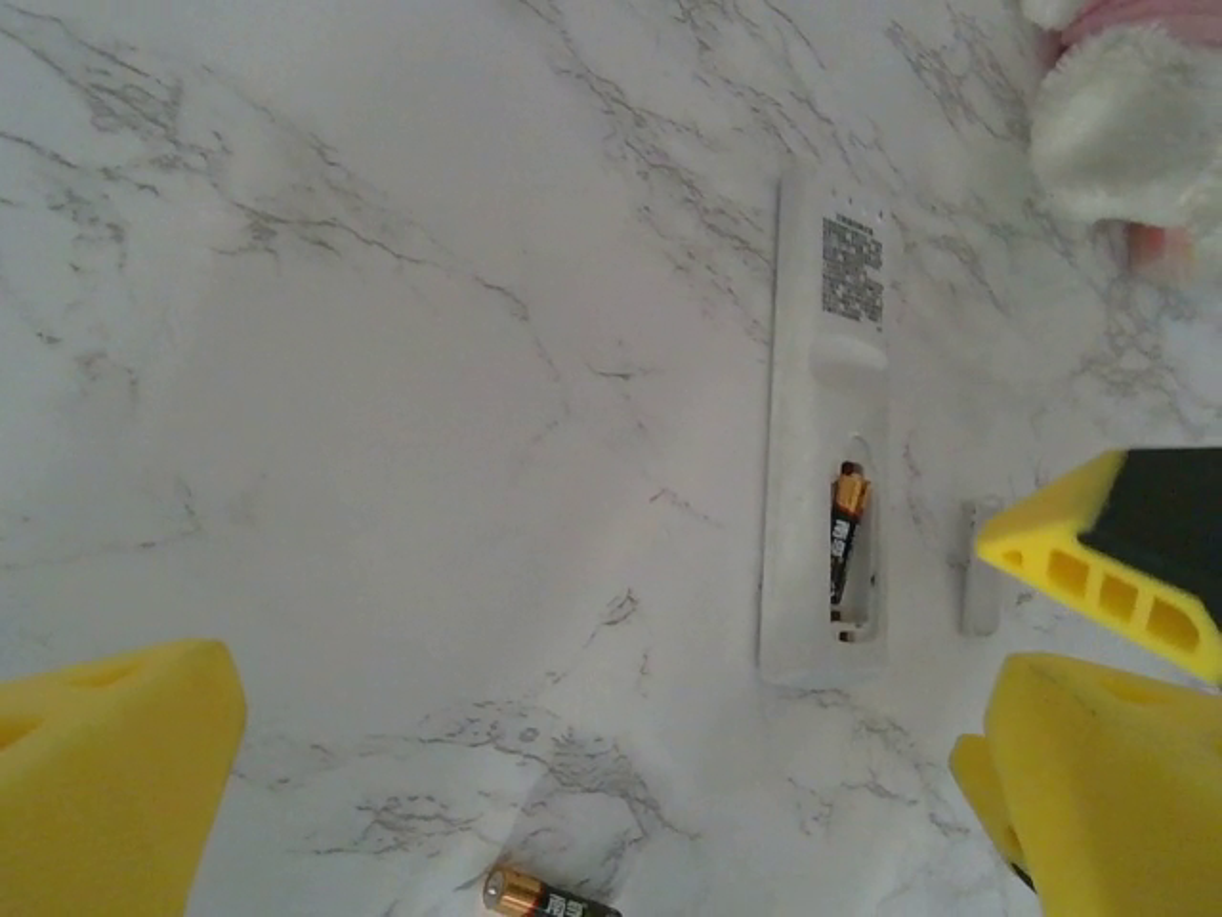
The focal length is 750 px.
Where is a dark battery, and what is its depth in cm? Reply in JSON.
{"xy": [850, 491], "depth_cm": 24.6}
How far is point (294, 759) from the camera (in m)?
0.17
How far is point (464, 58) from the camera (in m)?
0.21
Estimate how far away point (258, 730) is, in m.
0.17
